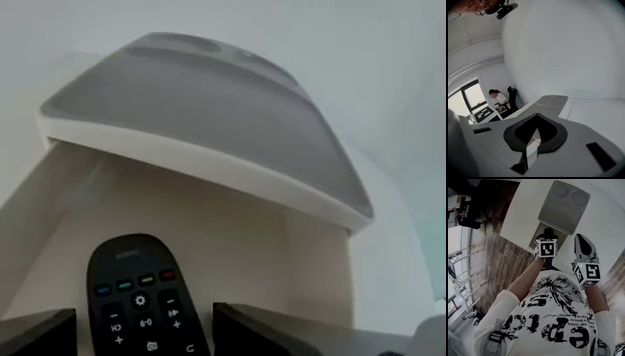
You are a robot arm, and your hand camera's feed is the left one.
1. Please report the distance between the lens and pixel column 212, row 120.
4.0 inches.
2. i need the depth for pixel column 170, row 47
The camera is 7.2 inches from pixel column 170, row 47.
3. camera to pixel column 71, row 35 distance pls
The depth is 12.9 inches.
4. Which one is more in the foreground, pixel column 48, row 38 or pixel column 300, row 169?
Pixel column 300, row 169, by the look of it.
5. Find the real distance, not the image one, between pixel column 71, row 35 and pixel column 158, row 148.
Roughly 19.3 inches in a straight line.
